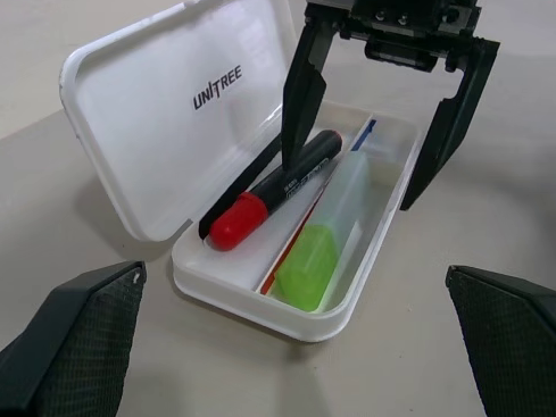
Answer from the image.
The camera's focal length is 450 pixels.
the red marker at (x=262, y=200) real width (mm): 14
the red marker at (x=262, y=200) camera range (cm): 19.5
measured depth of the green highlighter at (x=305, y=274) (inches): 6.7
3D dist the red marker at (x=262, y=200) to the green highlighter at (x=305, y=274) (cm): 4.3
